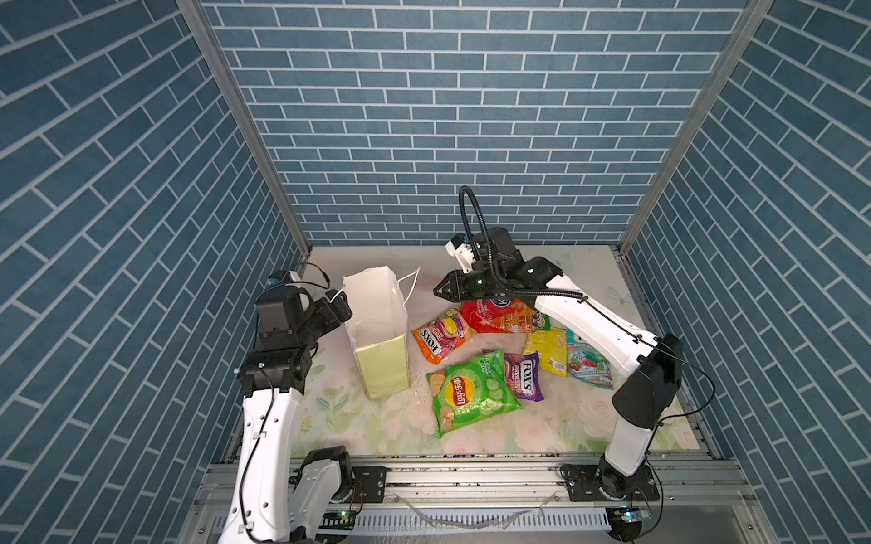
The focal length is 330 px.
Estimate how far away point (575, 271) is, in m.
1.18
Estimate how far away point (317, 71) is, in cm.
81.4
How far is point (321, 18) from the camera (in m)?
0.74
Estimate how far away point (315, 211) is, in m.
1.15
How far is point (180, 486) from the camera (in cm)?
69.4
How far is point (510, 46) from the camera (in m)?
0.77
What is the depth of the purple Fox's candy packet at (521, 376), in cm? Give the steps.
Opposite edges: (503, 376), (539, 376)
Actual size ≈ 9.6 cm
Apparent size = 539 - 503 = 36 px
Distance from the camera = focal length × actual size / apparent size = 330 × 9.6 / 36 = 88.0 cm
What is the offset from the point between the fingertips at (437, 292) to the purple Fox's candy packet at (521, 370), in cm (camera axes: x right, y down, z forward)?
21.8, 21.0, 10.7
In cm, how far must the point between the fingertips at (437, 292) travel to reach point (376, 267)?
17.1
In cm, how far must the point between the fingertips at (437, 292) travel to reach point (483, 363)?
23.6
